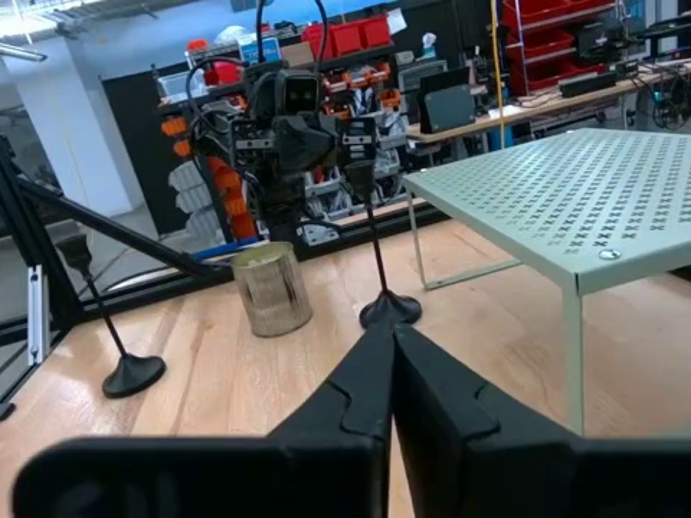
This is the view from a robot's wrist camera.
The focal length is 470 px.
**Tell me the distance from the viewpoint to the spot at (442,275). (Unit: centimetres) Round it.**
58

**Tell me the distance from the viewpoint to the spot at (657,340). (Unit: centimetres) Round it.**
37

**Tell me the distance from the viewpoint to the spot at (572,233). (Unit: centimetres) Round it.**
26

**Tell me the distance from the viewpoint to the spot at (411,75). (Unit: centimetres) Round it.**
285

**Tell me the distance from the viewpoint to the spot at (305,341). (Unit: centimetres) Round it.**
51

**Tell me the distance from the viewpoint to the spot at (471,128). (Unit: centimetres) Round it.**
229

